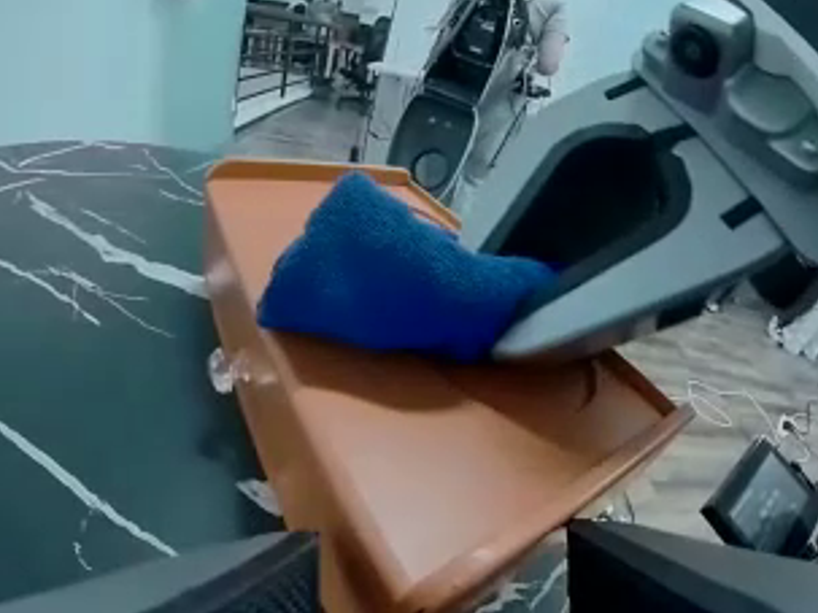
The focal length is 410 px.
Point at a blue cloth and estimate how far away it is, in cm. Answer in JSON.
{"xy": [371, 274], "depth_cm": 11.3}
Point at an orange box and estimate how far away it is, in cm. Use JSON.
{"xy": [433, 471], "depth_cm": 10.5}
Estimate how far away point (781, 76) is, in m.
0.092
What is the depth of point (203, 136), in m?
2.008
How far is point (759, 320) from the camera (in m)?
2.668
